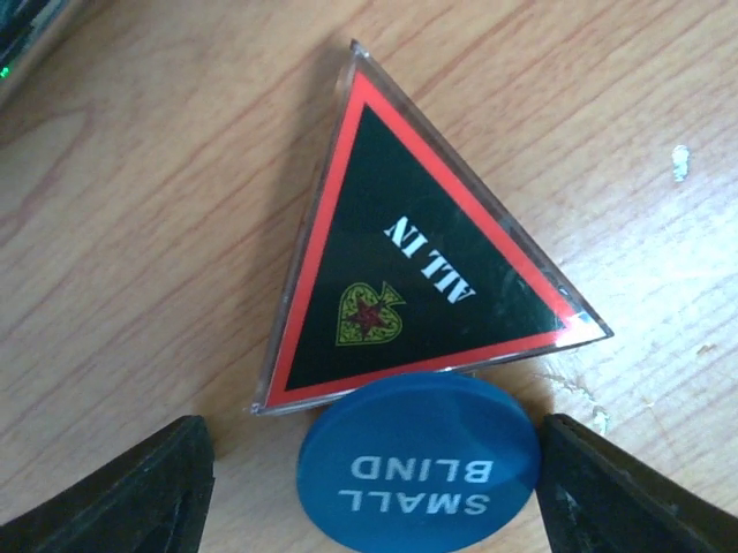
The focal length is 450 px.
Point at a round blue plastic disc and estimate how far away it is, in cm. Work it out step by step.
Pixel: (423, 461)
Endpoints: (299, 463), (540, 463)
Span in pixels = 540 - 299 = 241 px
True span ≈ 4.7 cm
Depth = focal length × true span / span in pixels = 450 × 4.7 / 241 = 8.8 cm
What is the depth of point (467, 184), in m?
0.075
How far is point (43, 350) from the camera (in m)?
0.092
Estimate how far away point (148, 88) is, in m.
0.080
